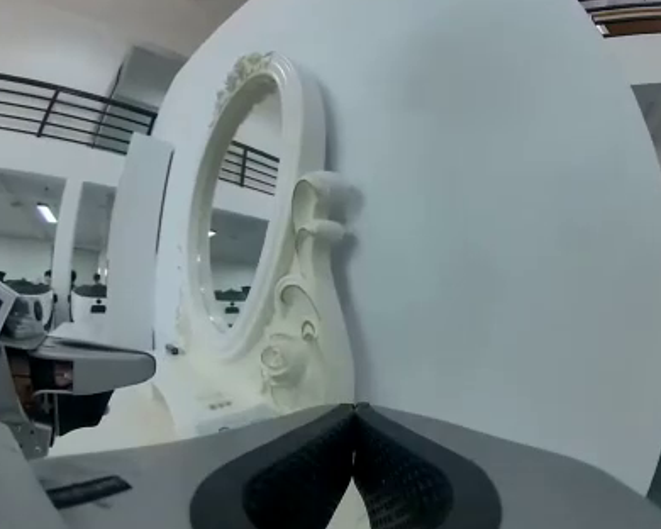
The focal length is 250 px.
camera depth of the surface at x=248, y=265 (millimetres):
529
the surface at x=260, y=370 z-depth (millimetres):
368
distance from camera to the surface at x=500, y=322 (millimetres):
200
the surface at x=507, y=183 depth estimate (millimetres):
207
the surface at x=287, y=105 camera depth (millimetres):
367
the surface at x=180, y=121 camera depth (millimetres):
1411
